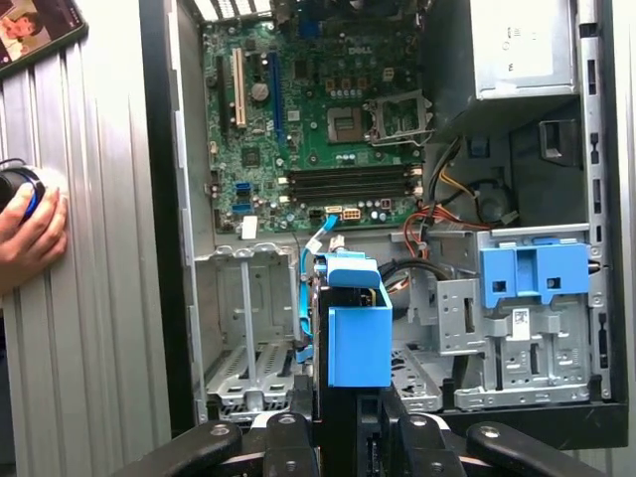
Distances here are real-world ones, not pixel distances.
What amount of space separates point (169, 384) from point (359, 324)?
0.23 metres

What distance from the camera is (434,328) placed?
17.48 inches

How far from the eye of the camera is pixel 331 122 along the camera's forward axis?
1.468ft

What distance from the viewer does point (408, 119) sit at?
44.4cm

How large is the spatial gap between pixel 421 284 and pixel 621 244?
17.4cm

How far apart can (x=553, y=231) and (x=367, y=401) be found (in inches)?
9.77

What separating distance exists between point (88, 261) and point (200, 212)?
17.4cm

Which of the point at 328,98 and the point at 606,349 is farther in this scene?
the point at 328,98

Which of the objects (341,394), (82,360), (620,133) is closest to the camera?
(341,394)

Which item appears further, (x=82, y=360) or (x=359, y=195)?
(x=82, y=360)

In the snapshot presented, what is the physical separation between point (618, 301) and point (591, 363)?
0.05 meters

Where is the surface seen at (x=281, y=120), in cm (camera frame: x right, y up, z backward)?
(-4.1, 14.0, -44.8)

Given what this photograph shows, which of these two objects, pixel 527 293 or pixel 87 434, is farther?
pixel 87 434

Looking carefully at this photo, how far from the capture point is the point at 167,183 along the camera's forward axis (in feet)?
0.97

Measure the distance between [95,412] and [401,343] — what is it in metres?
0.39

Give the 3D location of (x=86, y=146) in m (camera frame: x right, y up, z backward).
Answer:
(-0.279, 0.118, -0.471)

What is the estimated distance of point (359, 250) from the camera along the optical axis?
0.46 m

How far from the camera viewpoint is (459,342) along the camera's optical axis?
0.31 metres

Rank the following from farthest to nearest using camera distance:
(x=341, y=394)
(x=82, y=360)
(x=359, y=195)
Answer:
(x=82, y=360) > (x=359, y=195) > (x=341, y=394)

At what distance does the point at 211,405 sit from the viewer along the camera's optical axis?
0.31 m

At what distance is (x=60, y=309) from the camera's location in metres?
0.47

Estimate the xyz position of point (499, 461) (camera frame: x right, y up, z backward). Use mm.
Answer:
(45, -54, -97)

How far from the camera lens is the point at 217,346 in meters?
0.44
